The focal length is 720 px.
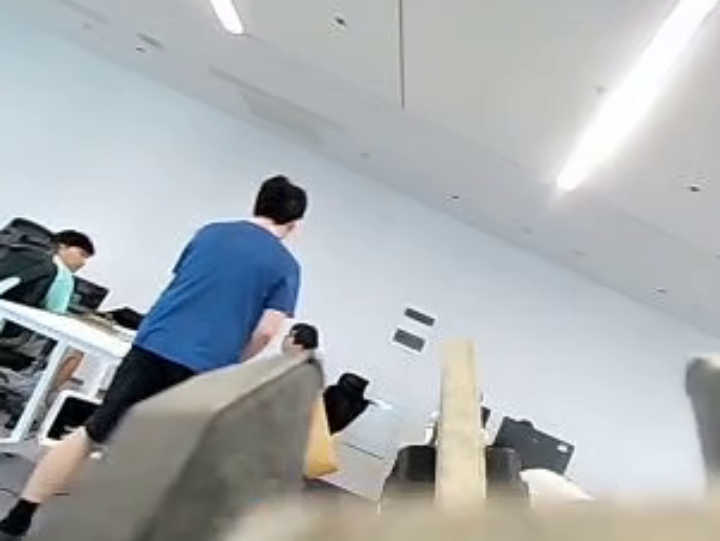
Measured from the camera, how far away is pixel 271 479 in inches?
3.43

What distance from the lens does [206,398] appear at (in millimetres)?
84

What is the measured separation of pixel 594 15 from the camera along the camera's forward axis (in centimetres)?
243.6

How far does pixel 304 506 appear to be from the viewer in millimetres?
60

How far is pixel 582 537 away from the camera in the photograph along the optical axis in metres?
0.052

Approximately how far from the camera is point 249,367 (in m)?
0.097

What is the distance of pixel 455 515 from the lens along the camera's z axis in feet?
0.188
